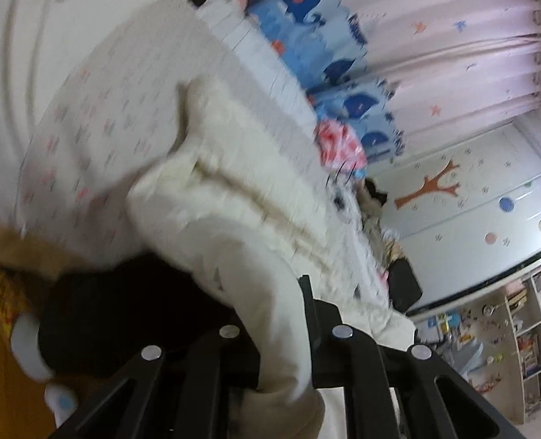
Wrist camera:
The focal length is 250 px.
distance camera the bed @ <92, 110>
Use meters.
0.18 m
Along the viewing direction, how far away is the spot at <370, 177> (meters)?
2.08 m
